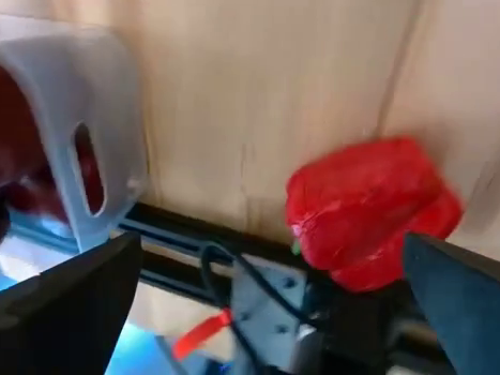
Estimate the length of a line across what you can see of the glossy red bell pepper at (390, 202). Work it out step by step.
Actual size ≈ 7.3 cm
Opposite edges: (300, 248), (442, 177)
Size in the image = √((442 - 300)² + (248 - 177)²) = 159 px
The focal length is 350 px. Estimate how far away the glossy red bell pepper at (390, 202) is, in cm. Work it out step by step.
Distance = focal length × actual size / size in the image = 350 × 7.3 / 159 = 16.1 cm
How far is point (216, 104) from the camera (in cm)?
21.3
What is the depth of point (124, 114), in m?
0.225
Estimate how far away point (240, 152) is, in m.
0.225
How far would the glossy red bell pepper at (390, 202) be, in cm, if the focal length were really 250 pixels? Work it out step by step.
Distance = focal length × actual size / size in the image = 250 × 7.3 / 159 = 11.5 cm
